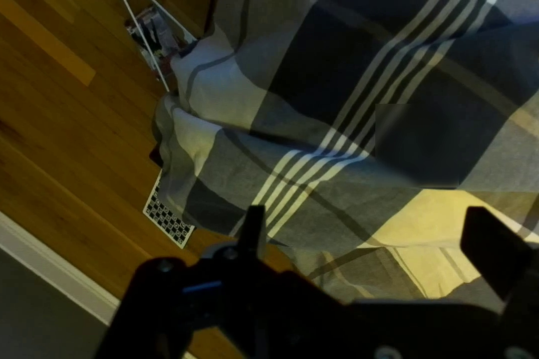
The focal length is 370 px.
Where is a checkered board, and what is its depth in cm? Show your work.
Pixel: (173, 227)
Endpoints: (151, 192), (184, 244)
Size in pixels = sqrt((184 - 151)^2 + (244 - 192)^2) = 62 px
Real size ≈ 21.4 cm
Depth = focal length * real size / size in pixels = 370 * 21.4 / 62 = 127.7 cm
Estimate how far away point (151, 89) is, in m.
1.095
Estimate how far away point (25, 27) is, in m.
1.089
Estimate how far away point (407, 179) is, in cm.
26.4
